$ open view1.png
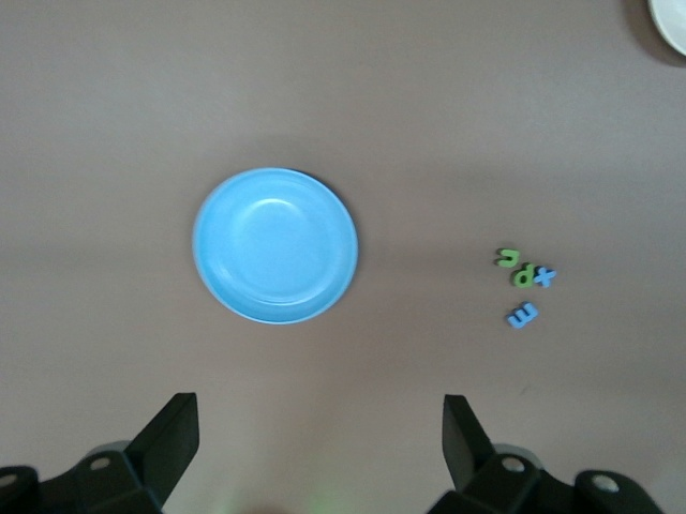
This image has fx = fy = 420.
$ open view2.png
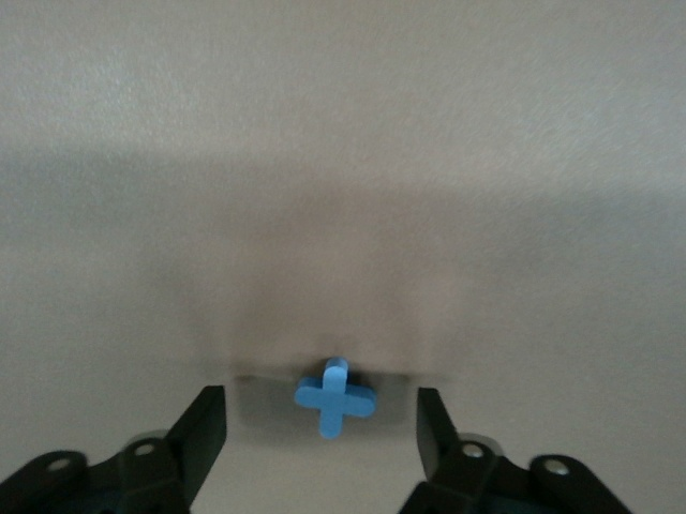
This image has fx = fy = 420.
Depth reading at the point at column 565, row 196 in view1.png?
0.531 m.
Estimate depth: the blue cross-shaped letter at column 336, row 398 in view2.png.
0.152 m.
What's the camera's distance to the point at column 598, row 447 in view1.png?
0.641 m.
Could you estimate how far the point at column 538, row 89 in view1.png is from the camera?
0.493 m.
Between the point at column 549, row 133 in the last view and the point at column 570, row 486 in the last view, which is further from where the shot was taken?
The point at column 549, row 133 in the last view.
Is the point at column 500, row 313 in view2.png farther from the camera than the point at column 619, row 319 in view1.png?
No.
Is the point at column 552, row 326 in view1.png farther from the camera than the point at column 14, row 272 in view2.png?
Yes.
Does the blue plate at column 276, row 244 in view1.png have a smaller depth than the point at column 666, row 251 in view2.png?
No.
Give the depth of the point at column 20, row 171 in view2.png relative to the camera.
0.143 m.
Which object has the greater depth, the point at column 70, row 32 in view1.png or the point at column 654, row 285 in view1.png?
The point at column 654, row 285 in view1.png.
